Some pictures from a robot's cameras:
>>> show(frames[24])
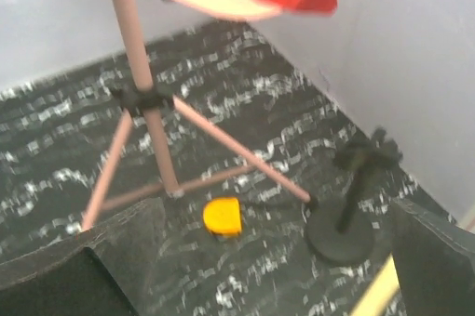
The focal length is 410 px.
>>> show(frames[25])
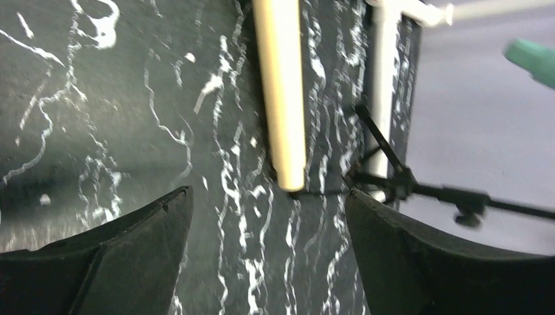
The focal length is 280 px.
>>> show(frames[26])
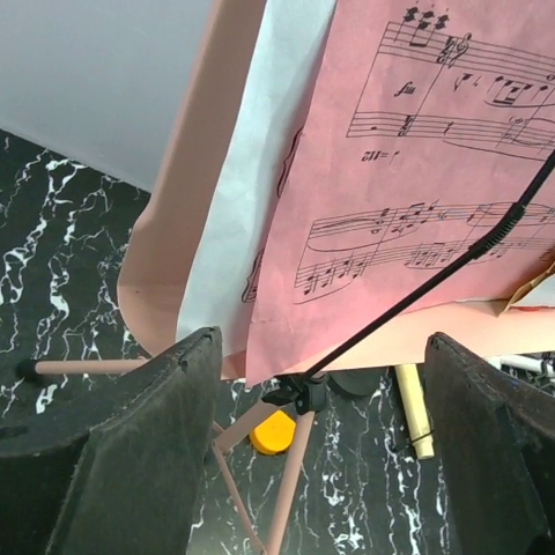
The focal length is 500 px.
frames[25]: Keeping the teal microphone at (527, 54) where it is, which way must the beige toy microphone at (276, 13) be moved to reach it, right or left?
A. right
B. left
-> A. right
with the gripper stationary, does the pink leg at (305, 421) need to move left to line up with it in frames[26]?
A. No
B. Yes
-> A. No
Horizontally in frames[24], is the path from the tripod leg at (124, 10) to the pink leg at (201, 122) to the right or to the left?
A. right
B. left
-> A. right
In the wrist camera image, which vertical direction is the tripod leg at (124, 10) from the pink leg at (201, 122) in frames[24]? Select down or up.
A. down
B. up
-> B. up
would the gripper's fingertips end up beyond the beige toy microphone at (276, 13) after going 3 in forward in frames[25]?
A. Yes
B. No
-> B. No
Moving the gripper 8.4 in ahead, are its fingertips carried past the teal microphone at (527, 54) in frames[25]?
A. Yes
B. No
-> A. Yes
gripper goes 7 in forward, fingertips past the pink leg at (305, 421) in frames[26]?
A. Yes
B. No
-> A. Yes
